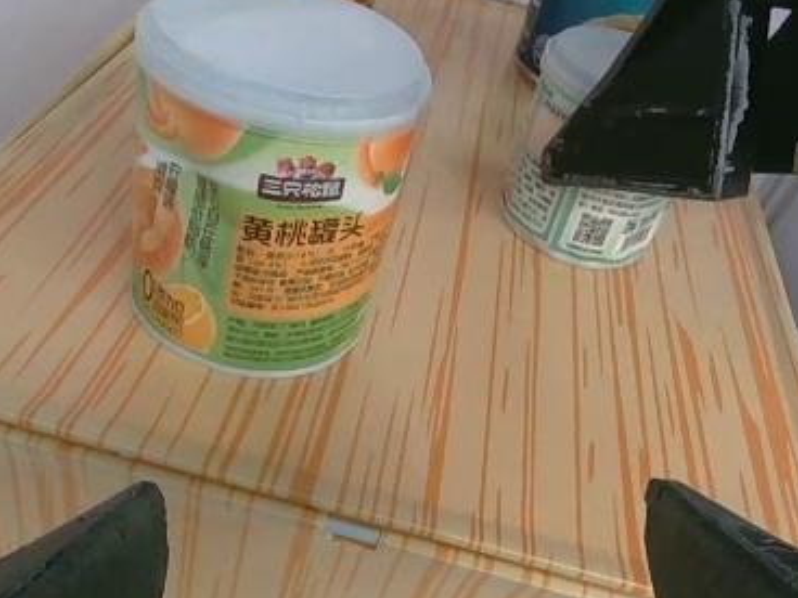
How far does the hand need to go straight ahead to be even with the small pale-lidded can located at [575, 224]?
approx. 175 millimetres

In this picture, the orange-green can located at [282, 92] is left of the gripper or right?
left

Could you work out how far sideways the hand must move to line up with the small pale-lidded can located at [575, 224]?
right 64 millimetres

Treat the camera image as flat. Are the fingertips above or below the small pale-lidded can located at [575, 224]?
below

